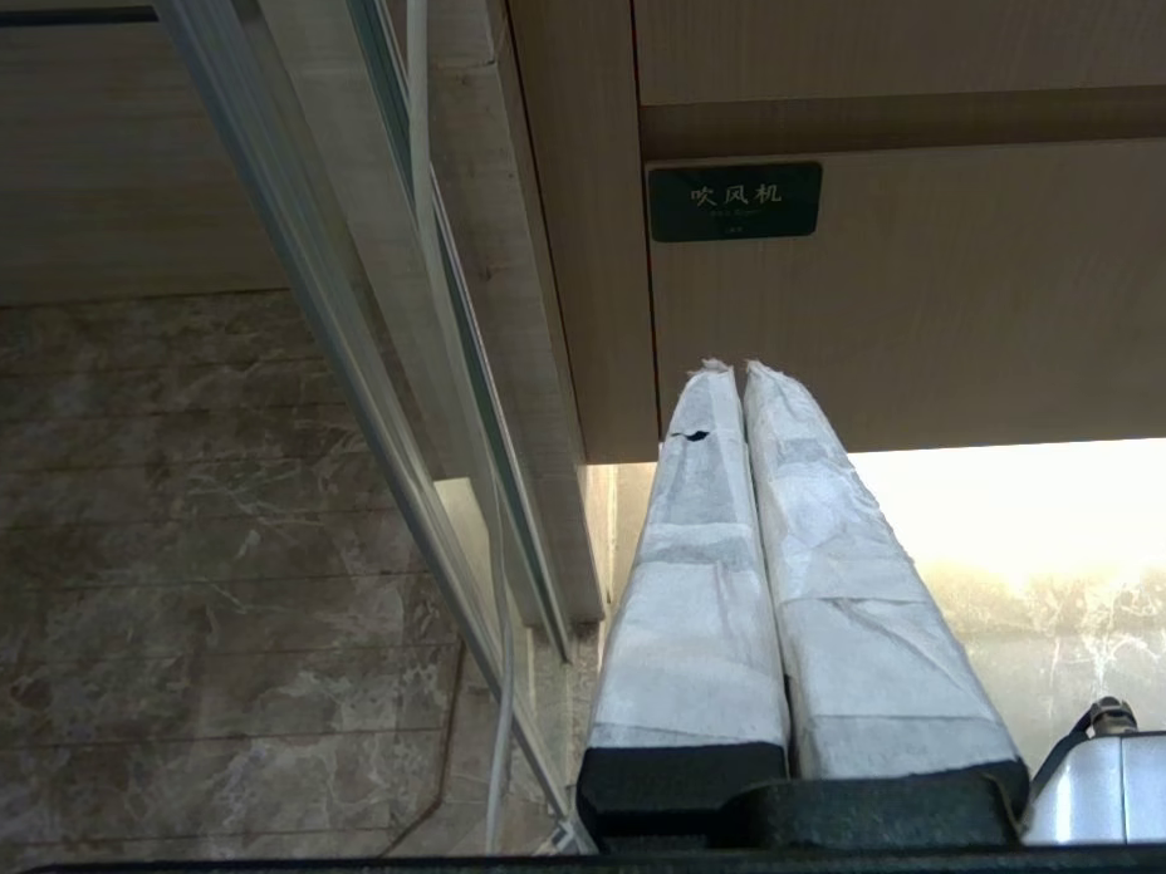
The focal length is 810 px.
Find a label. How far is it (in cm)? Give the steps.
Location: (733, 202)
Endpoints: (648, 206), (819, 198)
Span in pixels = √((819 − 648)² + (206 − 198)²) = 171 px
True span ≈ 10.2 cm
Depth = focal length × true span / span in pixels = 810 × 10.2 / 171 = 48.3 cm
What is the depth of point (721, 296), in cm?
53.5
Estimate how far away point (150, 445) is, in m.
0.942
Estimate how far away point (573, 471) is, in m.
0.572
